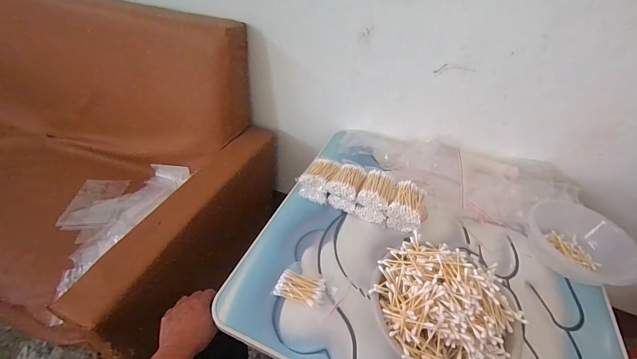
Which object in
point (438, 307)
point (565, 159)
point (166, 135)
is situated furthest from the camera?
point (166, 135)

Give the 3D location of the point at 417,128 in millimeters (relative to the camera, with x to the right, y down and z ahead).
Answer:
(252, -130, 739)

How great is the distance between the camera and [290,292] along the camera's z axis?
445 millimetres

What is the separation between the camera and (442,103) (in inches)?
26.76

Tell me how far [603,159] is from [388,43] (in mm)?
531

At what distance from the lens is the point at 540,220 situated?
23.50 inches

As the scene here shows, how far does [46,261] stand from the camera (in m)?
0.81

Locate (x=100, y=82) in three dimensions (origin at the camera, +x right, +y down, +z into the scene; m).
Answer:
(-0.768, -0.342, 1.017)

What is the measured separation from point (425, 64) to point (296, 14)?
330 millimetres

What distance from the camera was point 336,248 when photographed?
525mm

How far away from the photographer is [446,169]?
667 mm

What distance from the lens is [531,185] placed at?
65.6 centimetres

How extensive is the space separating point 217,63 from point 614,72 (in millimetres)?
853

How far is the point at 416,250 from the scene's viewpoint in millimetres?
434

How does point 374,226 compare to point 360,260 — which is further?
point 374,226

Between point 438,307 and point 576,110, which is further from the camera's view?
point 576,110

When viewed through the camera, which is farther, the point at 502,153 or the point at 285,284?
the point at 502,153

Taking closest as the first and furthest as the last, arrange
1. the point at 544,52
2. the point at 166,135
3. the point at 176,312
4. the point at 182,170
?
the point at 176,312 → the point at 544,52 → the point at 182,170 → the point at 166,135

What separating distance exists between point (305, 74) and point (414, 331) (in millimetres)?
653

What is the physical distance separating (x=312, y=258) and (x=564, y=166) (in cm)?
61.4

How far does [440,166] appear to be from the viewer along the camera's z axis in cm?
67.5

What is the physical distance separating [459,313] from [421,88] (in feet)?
1.66

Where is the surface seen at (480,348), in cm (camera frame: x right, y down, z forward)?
(19.4, 20.2, 34.6)
